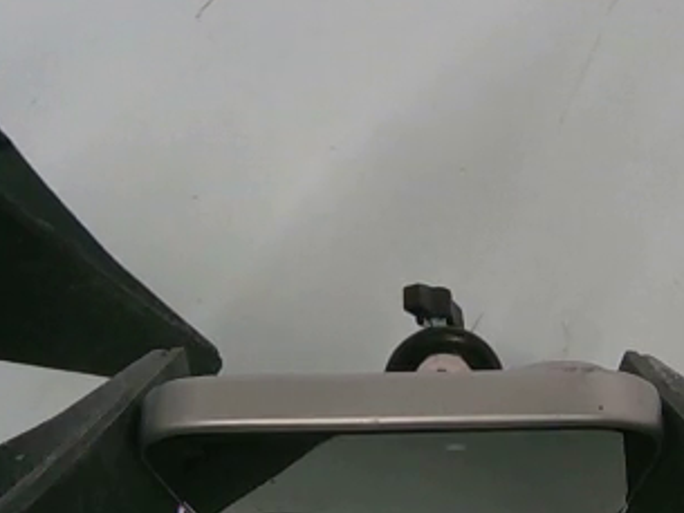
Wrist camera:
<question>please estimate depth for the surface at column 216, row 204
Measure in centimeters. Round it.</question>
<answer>About 43cm.</answer>
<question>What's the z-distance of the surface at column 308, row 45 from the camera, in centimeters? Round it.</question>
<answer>About 47cm.</answer>
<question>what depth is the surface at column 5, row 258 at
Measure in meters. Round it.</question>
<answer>About 0.21m.</answer>
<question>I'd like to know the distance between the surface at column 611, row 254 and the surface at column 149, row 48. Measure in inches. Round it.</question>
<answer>About 11in.</answer>
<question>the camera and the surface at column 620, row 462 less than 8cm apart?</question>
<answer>No.</answer>
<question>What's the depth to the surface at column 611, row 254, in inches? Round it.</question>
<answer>About 15in.</answer>
